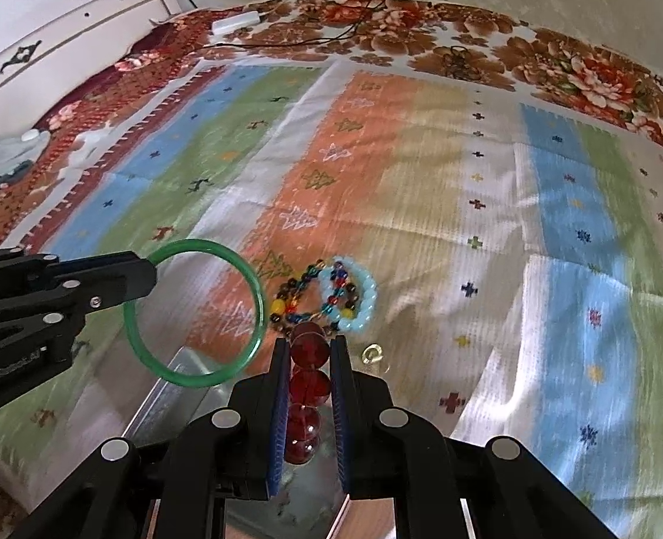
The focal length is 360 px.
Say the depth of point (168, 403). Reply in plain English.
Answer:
It's 223 mm away.
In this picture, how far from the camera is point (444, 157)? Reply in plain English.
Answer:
I'd say 448 mm.
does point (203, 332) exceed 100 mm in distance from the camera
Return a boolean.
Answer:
true
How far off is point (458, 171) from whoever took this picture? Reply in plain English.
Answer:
Roughly 428 mm.
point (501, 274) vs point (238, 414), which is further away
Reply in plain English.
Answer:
Point (501, 274) is the more distant one.
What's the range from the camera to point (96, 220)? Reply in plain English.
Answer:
Its depth is about 409 mm.
